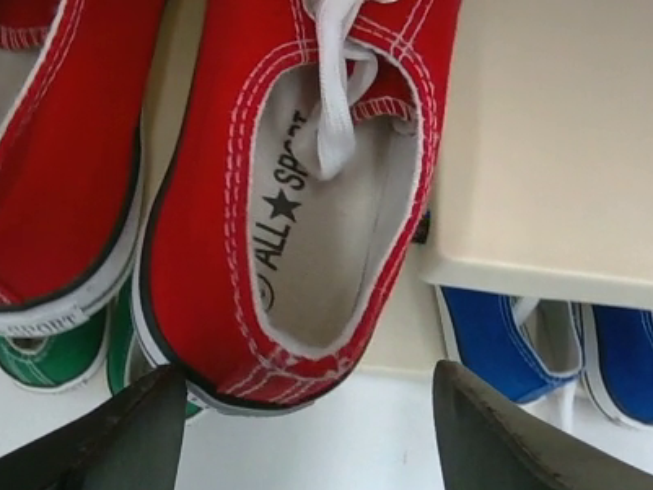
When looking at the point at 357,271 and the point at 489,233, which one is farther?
the point at 489,233

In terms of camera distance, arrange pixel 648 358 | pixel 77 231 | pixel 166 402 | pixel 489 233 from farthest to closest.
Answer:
pixel 648 358 > pixel 489 233 > pixel 77 231 > pixel 166 402

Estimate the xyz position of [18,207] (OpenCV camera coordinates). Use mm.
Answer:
(-67, -8, 136)

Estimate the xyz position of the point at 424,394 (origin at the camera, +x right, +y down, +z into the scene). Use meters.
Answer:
(0.066, 0.101, 0.424)

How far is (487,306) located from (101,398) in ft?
0.811

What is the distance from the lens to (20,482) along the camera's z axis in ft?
0.251

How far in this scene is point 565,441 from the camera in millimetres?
94

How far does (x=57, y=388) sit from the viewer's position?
359 millimetres

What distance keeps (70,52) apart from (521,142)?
151 mm

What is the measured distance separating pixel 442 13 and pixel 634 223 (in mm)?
106

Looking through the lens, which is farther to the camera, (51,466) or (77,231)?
(77,231)

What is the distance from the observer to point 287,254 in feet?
0.525

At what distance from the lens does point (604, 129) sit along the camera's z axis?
0.763 ft

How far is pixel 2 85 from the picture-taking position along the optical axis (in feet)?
0.580

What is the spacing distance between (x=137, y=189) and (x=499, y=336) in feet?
0.822

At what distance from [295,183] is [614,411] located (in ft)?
1.010

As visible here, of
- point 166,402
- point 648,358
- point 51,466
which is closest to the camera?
point 51,466

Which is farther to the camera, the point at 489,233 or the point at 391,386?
the point at 391,386

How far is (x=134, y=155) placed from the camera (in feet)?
0.531

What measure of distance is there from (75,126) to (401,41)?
0.079m

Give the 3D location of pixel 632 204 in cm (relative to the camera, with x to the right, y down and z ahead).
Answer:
(10.5, -1.4, 22.4)

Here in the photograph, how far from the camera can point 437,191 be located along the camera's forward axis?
0.709ft

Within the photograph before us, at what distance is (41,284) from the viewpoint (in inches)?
5.84
